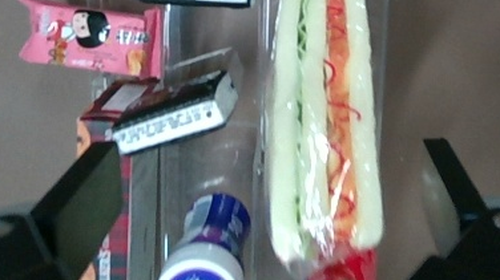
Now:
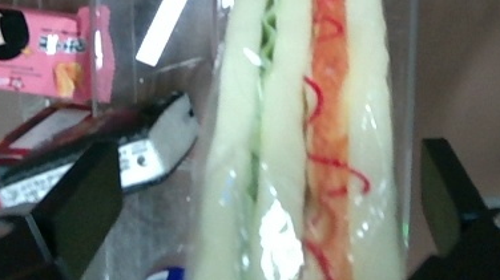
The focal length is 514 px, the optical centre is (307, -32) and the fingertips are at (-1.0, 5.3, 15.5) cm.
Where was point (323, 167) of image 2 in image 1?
[336, 107]
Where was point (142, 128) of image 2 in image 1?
[209, 92]
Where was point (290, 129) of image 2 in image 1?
[317, 88]
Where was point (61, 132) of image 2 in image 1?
[144, 97]
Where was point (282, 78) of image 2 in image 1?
[312, 60]
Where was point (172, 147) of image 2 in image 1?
[225, 107]
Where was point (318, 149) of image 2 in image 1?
[333, 98]
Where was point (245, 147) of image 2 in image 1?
[294, 99]
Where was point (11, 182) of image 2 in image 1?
[121, 128]
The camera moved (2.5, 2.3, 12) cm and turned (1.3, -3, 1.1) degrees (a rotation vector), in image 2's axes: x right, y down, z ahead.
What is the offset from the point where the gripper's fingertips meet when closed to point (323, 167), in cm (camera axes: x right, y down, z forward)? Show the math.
Same point in image 1: (336, 107)
Lens distortion: small
With the camera's turn undone = (336, 107) rotated by (-1.3, 3, -1.1) degrees = (366, 119)
Parallax in y = 119 - 167 = -48 px
Pixels from centre = 119 - (-32) = 151 px
Depth = (focal length * move down - pixels from centre * move ahead) / parallax = (514 * 2.3 - 151 * 12) / (-48) = (1182.2 - 1812) / (-48) = -629.8 / (-48) = 13.1 cm
Right of the camera = (x - centre x) * depth / focal length = (323 - 307) * 13.1 / 514 = 0.4 cm
Down from the camera = (y - centre y) * depth / focal length = (167 - (-32)) * 13.1 / 514 = 5.1 cm
From the fingertips = (right, down, depth) - fingertips = (0.4, 5.1, 13.1) - (-1.0, 5.3, 15.5) = (1.4, -0.2, -2.4) cm
If I closed now, would that point be between the fingertips? yes
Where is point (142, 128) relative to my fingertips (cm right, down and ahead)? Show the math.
Same point in image 1: (209, 92)
Lens distortion: small
With the camera's turn undone = (209, 92) rotated by (-1.3, 3, -1.1) degrees = (239, 105)
Parallax in x = 239 - 142 = 97 px
Pixels from centre = 239 - 307 = -68 px
Depth = (focal length * move right - pixels from centre * move ahead) / parallax = (514 * 2.5 - (-68) * 12) / 97 = (1285 - (-816)) / 97 = 2101 / 97 = 21.7 cm
Right of the camera = (x - centre x) * depth / focal length = (142 - 307) * 21.7 / 514 = -7.0 cm
Down from the camera = (y - centre y) * depth / focal length = (128 - (-32)) * 21.7 / 514 = 6.8 cm
From the fingertips = (right, down, depth) - fingertips = (-7.0, 6.8, 21.7) - (-1.0, 5.3, 15.5) = (-6.0, 1.5, 6.2) cm
If I closed now, would that point be between the fingertips? no
